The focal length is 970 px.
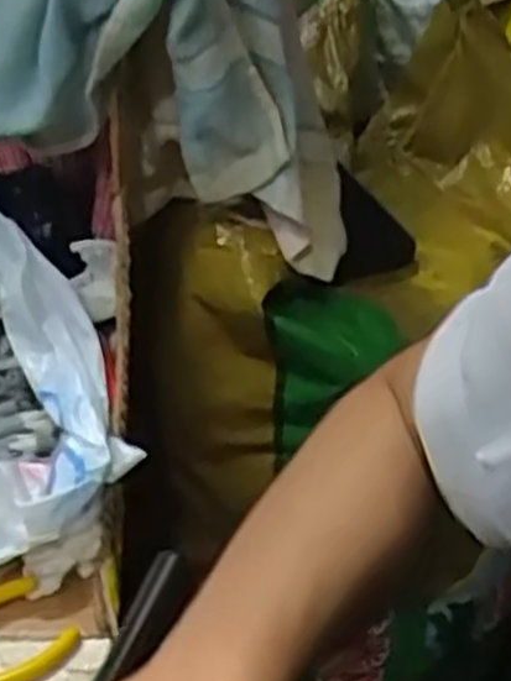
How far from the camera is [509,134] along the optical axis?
2.351 ft

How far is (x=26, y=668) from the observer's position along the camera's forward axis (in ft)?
1.383

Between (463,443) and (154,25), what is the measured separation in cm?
24.7

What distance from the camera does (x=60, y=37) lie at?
1.536 ft

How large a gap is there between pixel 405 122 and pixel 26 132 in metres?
0.335

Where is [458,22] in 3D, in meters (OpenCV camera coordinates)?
(0.142, -0.224, 0.707)

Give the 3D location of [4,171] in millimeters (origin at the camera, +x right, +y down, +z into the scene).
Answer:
(-159, -107, 608)

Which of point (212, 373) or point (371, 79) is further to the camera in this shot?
point (371, 79)

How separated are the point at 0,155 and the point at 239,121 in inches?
7.38

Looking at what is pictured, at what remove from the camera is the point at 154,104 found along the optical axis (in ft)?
1.676

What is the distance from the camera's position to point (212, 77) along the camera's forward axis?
457mm

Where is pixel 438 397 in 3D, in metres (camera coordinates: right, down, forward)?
(0.063, 0.020, 0.339)

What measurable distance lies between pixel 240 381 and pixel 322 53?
33.2 cm

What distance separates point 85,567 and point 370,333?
0.657 feet

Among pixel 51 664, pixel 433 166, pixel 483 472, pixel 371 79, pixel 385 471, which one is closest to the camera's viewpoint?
pixel 483 472

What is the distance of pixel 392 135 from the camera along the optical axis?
2.413ft

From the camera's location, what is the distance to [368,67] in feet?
2.701

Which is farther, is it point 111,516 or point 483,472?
point 111,516

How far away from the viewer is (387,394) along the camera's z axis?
0.389m

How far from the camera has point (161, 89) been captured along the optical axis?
1.648ft

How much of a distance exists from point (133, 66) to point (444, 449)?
25.2 centimetres

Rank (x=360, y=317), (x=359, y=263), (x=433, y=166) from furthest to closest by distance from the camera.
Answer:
1. (x=433, y=166)
2. (x=359, y=263)
3. (x=360, y=317)

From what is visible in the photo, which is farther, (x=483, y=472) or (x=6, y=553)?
(x=6, y=553)
